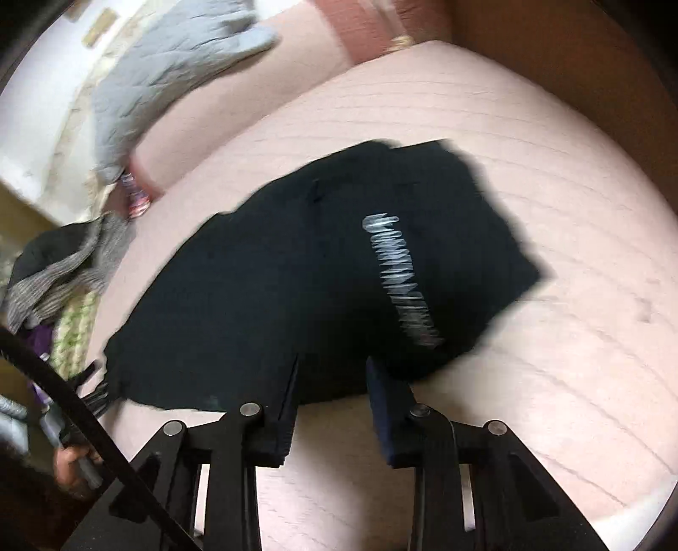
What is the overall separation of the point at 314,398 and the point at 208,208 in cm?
35.8

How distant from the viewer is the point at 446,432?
6.4cm

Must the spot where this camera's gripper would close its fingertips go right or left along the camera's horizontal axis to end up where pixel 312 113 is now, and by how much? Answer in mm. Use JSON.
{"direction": "left", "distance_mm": 41}

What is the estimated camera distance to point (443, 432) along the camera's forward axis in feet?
0.209

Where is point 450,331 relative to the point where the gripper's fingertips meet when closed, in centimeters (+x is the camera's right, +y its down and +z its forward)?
(6.6, -1.3, 1.1)

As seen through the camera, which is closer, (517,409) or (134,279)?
(517,409)

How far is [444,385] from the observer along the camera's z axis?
135mm

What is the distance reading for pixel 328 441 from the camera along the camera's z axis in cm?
15.1

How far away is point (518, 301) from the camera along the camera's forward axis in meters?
0.133

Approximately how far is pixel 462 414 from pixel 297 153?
13.90 inches

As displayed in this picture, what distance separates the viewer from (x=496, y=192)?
173 mm

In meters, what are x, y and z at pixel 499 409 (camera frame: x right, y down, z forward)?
(0.092, 0.066, 0.114)

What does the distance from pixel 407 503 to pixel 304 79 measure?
26.35 inches

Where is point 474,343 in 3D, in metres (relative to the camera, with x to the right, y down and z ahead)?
(0.082, 0.031, 0.136)

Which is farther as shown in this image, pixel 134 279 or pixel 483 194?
pixel 134 279

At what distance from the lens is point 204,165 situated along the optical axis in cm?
51.3

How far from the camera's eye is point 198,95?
0.426m

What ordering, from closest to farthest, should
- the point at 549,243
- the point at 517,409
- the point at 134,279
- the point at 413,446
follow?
the point at 413,446 < the point at 517,409 < the point at 549,243 < the point at 134,279

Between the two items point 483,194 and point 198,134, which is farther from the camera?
point 198,134

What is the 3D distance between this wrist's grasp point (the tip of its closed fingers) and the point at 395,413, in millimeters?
55

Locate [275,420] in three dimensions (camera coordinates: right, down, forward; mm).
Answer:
(-19, 42, 76)

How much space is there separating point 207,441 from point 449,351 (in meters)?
0.130

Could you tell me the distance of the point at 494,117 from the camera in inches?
8.18

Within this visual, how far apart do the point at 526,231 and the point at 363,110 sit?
0.290 m

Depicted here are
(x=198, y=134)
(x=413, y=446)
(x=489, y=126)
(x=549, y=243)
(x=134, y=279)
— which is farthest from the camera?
(x=198, y=134)

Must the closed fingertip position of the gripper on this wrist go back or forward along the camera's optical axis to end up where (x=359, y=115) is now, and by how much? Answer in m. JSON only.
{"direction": "forward", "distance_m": 0.178}

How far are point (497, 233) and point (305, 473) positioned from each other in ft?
0.700
